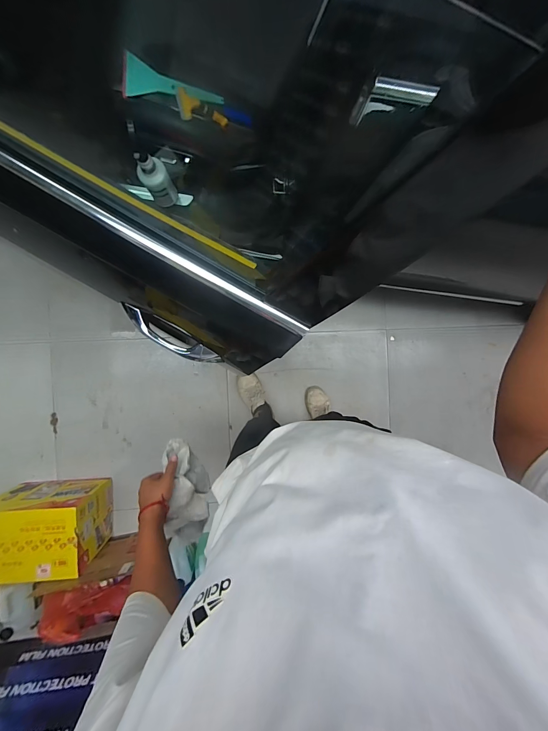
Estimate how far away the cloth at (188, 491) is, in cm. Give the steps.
Edges: (182, 440), (186, 543)
Physical span ≈ 24.9 cm
Span in pixels = √((186 − 182)² + (543 − 440)²) = 103 px
Focal length ≈ 310 px
Distance = focal length × physical span / span in pixels = 310 × 24.9 / 103 = 74.9 cm
